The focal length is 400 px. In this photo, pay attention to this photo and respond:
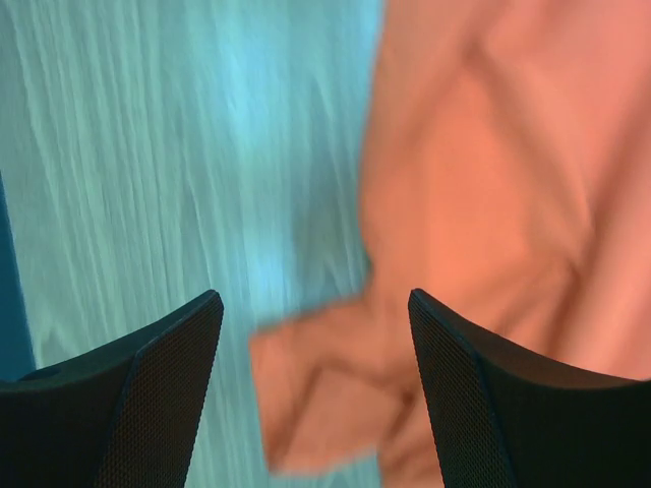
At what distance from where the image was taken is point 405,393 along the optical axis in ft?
0.72

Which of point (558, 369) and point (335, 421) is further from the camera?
point (335, 421)

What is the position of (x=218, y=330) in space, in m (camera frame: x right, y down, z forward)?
(-0.040, 0.031, 0.146)

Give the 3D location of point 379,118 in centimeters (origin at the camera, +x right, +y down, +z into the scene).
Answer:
(2.5, -6.1, 18.9)

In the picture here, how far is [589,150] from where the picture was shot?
18.2cm

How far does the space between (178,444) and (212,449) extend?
150mm

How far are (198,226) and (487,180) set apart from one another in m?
0.15

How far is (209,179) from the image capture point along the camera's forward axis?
0.666ft

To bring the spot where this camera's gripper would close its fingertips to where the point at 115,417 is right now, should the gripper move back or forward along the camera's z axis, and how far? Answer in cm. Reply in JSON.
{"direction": "back", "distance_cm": 7.2}

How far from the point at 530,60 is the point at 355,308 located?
0.465 ft

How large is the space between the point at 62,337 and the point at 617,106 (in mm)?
310

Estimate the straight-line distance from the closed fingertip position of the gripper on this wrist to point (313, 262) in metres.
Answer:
0.06

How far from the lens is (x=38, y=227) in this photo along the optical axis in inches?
8.56

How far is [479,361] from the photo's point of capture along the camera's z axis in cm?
8.1

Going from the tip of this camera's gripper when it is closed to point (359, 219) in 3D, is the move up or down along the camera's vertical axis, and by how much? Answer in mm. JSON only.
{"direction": "up", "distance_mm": 33}

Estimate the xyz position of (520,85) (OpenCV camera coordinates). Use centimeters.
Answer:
(8.7, -7.3, 18.0)

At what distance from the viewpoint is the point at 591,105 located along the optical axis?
178mm

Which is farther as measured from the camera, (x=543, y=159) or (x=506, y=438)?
(x=543, y=159)

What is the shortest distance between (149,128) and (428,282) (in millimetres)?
161

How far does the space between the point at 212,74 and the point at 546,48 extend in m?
0.15

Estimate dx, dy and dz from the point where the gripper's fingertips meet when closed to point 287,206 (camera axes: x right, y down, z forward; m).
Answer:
(-0.015, -0.039, 0.053)

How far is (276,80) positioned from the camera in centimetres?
19.0

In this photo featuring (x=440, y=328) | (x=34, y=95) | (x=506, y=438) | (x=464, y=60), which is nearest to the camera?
(x=506, y=438)

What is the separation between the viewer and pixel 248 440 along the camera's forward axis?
0.767 feet

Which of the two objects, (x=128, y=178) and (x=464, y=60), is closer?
(x=464, y=60)

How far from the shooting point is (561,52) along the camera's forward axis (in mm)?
175

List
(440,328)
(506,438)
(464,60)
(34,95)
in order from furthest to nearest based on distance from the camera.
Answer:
(34,95) > (464,60) > (440,328) > (506,438)
